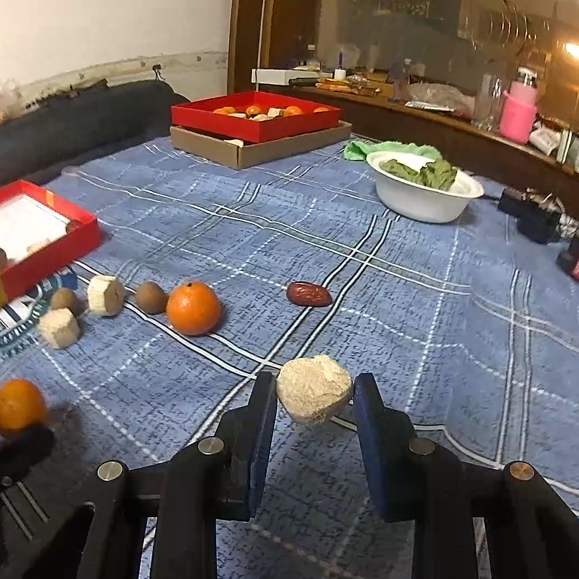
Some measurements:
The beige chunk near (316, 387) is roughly 2.5cm across.
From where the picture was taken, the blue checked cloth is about 21.5cm away.
